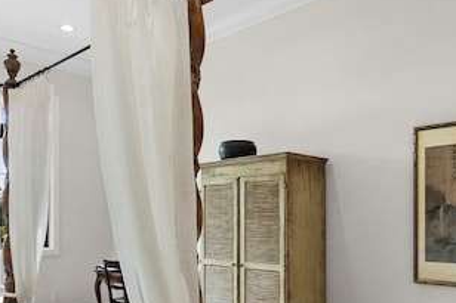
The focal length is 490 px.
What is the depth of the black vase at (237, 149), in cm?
417.2
